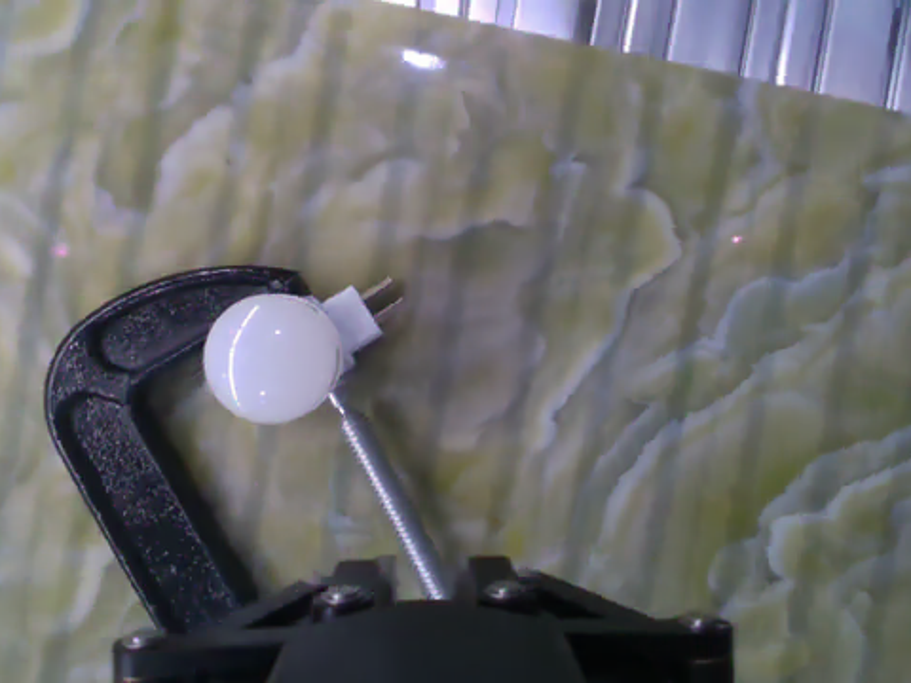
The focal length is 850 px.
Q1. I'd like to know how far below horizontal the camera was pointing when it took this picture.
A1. 86 degrees

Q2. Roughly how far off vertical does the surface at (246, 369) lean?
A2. 81 degrees

